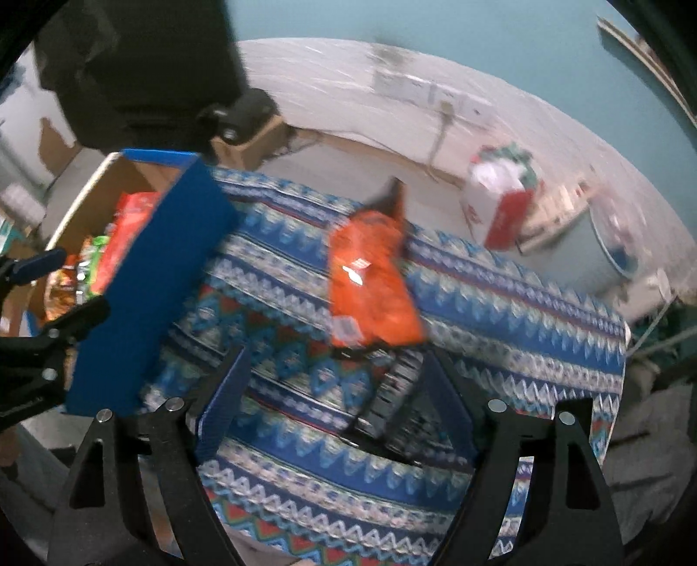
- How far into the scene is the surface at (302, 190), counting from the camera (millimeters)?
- About 324 millimeters
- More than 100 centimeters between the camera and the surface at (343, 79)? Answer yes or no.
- No
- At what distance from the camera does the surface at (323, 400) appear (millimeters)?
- About 254 millimeters
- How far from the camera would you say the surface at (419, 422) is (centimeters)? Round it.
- About 22 centimeters
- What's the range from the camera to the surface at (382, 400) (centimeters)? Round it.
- About 23 centimeters
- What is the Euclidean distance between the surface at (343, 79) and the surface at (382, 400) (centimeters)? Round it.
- About 82 centimeters
